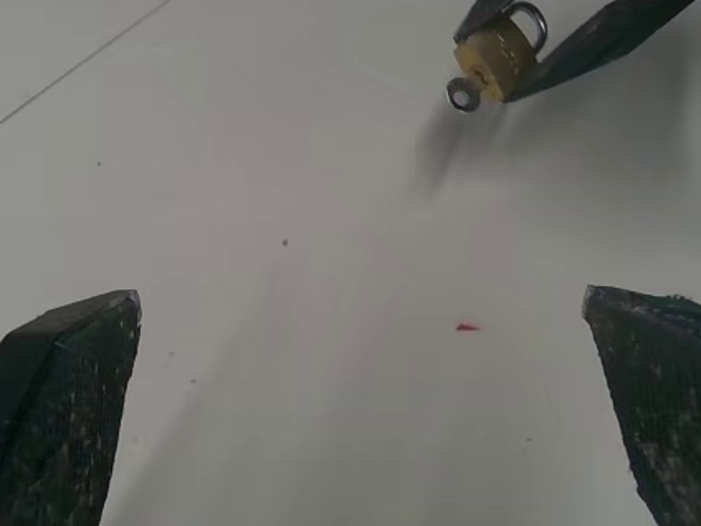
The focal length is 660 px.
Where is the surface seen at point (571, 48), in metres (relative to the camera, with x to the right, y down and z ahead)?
(0.075, -0.073, 0.224)

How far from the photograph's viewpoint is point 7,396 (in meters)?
0.065

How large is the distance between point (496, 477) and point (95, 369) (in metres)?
0.110

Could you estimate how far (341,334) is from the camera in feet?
0.646

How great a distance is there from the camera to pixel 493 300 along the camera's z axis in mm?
204

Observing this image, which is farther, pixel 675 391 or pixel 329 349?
pixel 329 349

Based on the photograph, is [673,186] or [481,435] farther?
[673,186]

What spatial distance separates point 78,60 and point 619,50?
24.0cm

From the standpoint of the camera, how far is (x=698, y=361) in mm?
77

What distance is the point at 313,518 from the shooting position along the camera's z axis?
15.8 centimetres

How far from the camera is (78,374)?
75 millimetres

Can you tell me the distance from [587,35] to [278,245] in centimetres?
12.6

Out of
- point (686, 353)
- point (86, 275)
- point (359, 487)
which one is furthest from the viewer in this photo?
point (86, 275)

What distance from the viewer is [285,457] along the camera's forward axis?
0.556 feet

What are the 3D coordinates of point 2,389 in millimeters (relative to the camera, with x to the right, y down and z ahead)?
(-36, 13, 65)

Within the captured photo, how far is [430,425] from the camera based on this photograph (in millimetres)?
174

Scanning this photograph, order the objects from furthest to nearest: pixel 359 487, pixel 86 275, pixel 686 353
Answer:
pixel 86 275 → pixel 359 487 → pixel 686 353

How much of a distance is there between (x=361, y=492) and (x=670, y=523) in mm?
91

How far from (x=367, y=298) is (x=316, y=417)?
4.5 centimetres

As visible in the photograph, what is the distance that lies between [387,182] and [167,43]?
151 millimetres

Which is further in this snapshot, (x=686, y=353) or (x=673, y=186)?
(x=673, y=186)

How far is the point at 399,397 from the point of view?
18.1cm

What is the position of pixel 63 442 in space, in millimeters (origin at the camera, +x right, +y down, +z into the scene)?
(-32, 20, 70)
